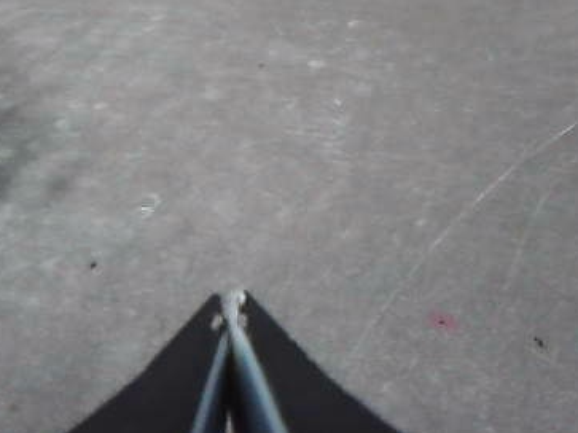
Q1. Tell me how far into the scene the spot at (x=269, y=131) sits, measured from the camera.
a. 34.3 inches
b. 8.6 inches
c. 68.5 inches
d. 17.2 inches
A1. d

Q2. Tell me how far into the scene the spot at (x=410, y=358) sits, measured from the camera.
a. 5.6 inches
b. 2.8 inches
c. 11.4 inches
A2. c

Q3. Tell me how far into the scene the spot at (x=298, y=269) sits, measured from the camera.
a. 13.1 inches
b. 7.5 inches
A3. a

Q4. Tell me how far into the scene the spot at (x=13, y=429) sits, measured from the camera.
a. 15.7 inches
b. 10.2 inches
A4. b

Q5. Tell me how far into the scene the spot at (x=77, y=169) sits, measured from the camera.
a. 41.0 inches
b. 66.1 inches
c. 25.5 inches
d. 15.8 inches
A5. d

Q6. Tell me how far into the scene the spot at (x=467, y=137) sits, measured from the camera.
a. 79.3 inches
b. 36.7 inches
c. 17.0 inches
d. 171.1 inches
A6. c

